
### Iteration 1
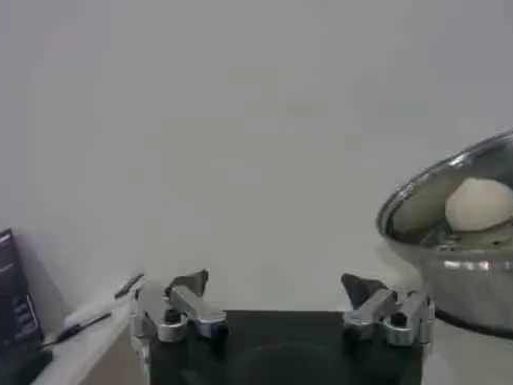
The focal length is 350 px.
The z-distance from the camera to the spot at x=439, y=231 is 17.1 in.
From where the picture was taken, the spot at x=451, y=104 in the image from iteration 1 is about 23.7 in away.
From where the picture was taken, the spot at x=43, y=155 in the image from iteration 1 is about 28.5 in away.

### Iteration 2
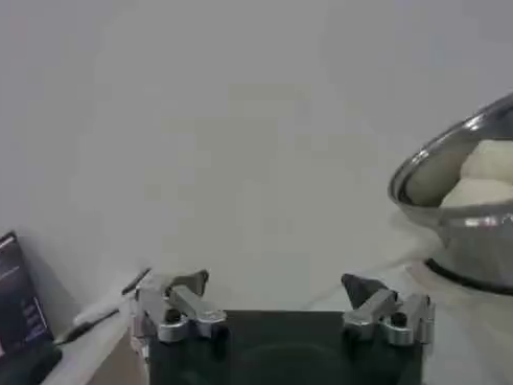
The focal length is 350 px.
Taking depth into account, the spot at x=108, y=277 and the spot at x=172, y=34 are 20.2 in apart.
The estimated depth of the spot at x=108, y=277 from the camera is 29.3 in.
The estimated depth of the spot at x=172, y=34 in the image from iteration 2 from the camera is 25.0 in.
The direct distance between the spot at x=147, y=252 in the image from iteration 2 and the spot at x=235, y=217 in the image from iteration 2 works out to 8.1 in.
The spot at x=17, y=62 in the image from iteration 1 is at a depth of 27.4 in.
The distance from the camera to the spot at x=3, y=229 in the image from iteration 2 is 29.4 in.
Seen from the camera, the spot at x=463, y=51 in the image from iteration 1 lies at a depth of 22.8 in.
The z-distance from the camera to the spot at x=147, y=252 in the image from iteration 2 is 28.6 in.
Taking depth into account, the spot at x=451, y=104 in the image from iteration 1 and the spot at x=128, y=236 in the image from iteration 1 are 26.7 in apart.
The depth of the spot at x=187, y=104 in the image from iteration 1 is 26.5 in.
